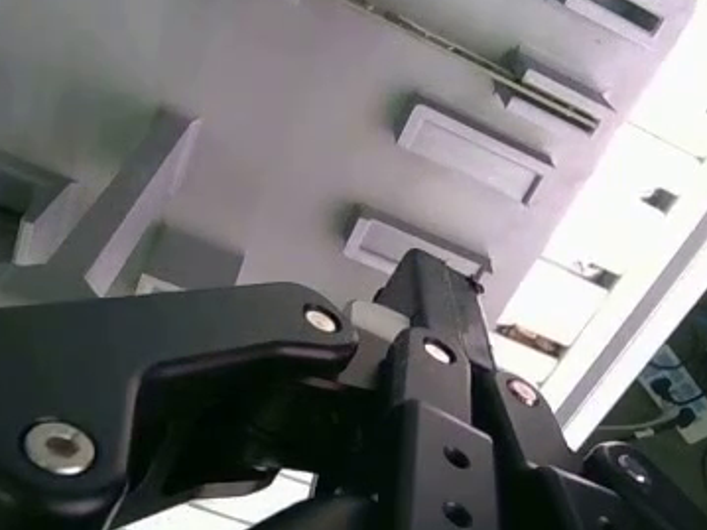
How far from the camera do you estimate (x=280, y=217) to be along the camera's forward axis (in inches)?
12.18

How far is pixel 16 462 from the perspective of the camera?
6.9 cm

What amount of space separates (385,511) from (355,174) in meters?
0.224

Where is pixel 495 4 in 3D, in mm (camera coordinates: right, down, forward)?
(48, -88, 271)

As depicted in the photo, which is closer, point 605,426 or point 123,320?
point 123,320

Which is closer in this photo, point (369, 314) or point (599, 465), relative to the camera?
point (599, 465)

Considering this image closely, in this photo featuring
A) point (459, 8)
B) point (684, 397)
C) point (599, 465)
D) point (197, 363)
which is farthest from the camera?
point (684, 397)

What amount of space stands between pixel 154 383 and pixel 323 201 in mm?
219

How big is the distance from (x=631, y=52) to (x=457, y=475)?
0.744 feet

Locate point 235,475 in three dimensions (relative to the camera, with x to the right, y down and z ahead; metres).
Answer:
(-0.017, 0.030, 0.109)

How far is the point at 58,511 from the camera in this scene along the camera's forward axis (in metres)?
0.068

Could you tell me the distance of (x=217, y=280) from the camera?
0.970 feet

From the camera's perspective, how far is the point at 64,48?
0.933 ft

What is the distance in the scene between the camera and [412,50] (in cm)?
27.9

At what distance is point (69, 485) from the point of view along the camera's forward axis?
0.228ft

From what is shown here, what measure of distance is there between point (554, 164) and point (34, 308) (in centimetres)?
23.7

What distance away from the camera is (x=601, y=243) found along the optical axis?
32.0 centimetres
